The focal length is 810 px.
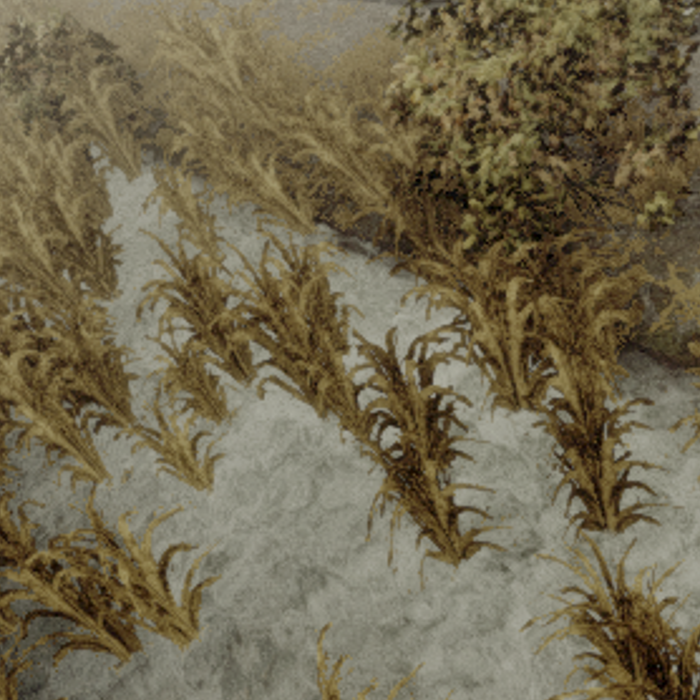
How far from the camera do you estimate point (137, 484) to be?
7.27m

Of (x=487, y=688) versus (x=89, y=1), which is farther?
(x=89, y=1)

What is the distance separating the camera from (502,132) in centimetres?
607

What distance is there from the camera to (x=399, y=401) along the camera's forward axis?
5.62m

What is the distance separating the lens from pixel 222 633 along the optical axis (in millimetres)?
5977

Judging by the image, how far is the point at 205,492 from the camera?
6.87 meters

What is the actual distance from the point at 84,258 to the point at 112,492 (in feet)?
9.97

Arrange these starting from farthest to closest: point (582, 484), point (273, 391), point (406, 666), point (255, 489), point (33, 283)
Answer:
point (33, 283) → point (273, 391) → point (255, 489) → point (406, 666) → point (582, 484)

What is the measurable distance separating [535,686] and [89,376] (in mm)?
4354

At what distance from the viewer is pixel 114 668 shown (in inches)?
238

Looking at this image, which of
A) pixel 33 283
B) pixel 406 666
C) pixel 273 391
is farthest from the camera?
pixel 33 283

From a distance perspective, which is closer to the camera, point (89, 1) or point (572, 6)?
point (572, 6)

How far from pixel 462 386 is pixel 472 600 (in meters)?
1.89

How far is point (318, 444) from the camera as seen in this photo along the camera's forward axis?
692cm

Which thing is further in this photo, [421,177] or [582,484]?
[421,177]

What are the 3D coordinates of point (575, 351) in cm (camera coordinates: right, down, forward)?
(140, 0, 516)

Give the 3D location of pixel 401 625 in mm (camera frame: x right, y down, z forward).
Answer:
(332, 1867, 5610)

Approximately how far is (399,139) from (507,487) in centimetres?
319

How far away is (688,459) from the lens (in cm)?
576

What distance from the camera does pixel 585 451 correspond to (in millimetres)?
4883

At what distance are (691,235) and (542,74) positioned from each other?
5.79 ft

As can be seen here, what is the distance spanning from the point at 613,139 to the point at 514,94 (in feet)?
5.97

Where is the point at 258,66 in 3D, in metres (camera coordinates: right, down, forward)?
(-1.17, -3.55, 9.86)
